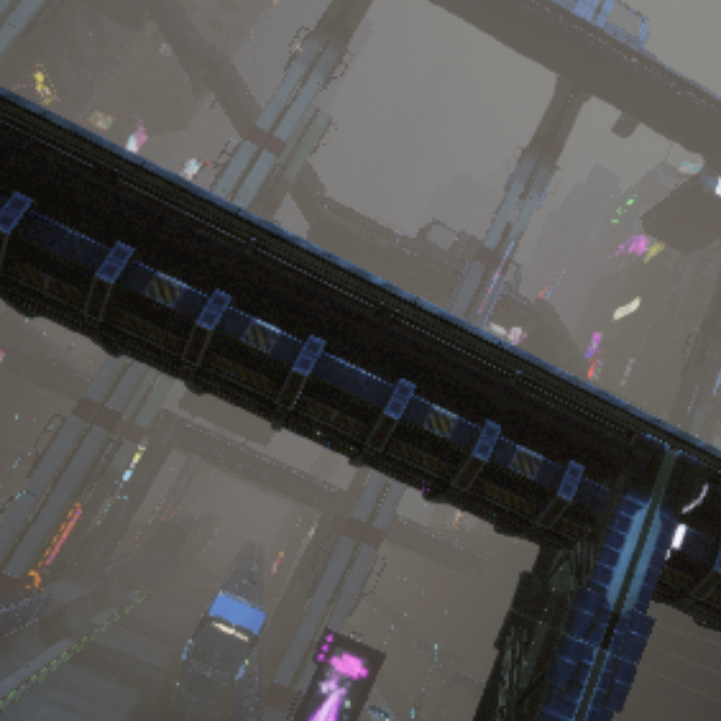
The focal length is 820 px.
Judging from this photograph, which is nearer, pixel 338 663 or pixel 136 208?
pixel 136 208

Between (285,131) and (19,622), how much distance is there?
28.9 meters

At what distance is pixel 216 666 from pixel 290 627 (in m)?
16.8

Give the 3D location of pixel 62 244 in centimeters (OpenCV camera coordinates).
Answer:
(-361, -154, 1131)

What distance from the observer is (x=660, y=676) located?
109 ft

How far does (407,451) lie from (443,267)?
52.5 metres

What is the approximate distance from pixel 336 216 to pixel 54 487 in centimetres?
2704

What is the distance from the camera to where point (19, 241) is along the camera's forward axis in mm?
11534

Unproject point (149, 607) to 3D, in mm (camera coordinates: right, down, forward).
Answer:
(-14851, 18205, 68327)

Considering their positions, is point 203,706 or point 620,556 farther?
point 203,706

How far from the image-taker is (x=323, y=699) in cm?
2968

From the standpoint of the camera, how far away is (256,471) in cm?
6540

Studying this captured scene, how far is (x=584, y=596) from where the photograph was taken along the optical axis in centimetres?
1118

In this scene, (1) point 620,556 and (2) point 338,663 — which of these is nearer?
(1) point 620,556

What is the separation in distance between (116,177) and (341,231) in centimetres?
5322

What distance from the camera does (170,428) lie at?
2672 inches

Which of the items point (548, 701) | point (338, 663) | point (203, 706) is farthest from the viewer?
point (203, 706)

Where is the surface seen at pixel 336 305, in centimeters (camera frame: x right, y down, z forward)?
(-23, -78, 1127)

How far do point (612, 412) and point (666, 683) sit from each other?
25.9 meters

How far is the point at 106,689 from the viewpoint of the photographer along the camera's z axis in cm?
4221

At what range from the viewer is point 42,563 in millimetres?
50596

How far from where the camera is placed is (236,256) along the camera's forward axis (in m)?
11.2

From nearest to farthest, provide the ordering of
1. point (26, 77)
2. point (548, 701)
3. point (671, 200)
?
1. point (548, 701)
2. point (671, 200)
3. point (26, 77)
